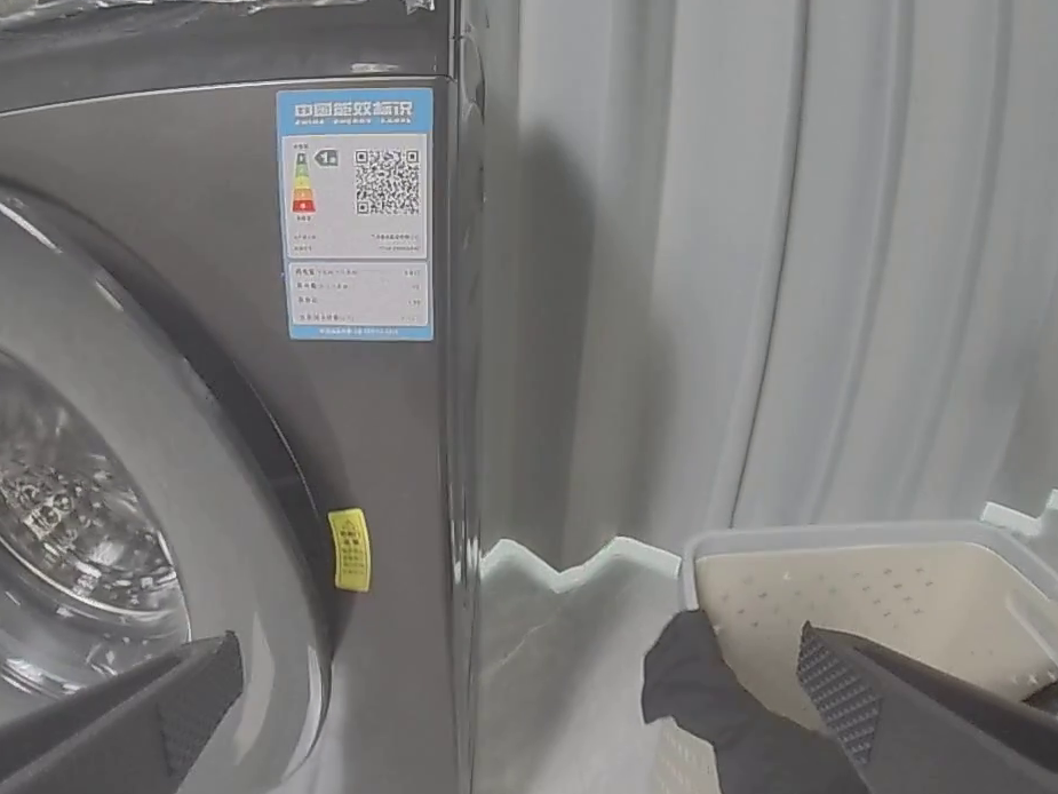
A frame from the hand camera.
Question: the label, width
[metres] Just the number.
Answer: 0.067

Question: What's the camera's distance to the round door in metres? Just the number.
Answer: 0.407

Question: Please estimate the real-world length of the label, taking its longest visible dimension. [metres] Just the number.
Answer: 0.109

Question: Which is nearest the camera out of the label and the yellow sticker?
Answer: label

